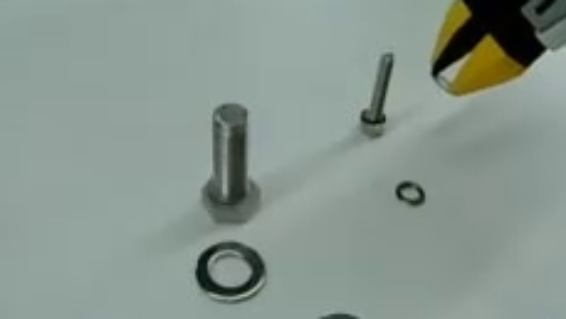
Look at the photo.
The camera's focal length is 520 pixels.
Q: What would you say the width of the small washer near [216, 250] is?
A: About 3.6 cm across.
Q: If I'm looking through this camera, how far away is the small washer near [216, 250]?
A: It's roughly 27.0 cm from the lens.
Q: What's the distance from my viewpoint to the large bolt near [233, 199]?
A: It's about 28.4 cm away.
